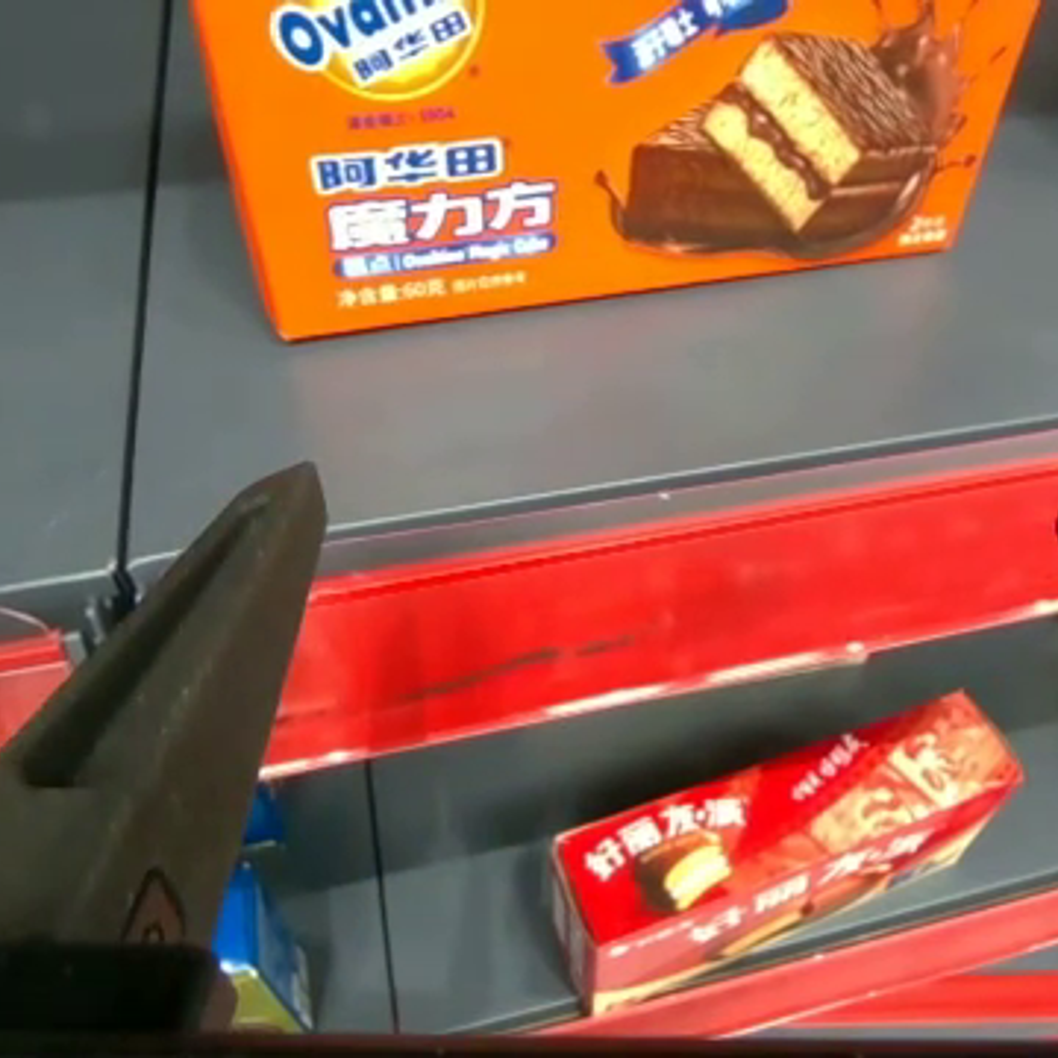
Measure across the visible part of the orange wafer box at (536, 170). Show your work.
Physical size ≈ 17.7 cm
Edges: (230, 170), (977, 170)
Apparent size = 977 - 230 = 747 px
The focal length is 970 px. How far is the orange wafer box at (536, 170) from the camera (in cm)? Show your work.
Depth = focal length × physical size / apparent size = 970 × 17.7 / 747 = 23.0 cm
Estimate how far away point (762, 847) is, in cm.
46.7
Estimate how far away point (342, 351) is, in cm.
22.8
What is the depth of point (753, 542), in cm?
20.9
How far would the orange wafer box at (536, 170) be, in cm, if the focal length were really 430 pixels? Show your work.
Depth = focal length × physical size / apparent size = 430 × 17.7 / 747 = 10.2 cm
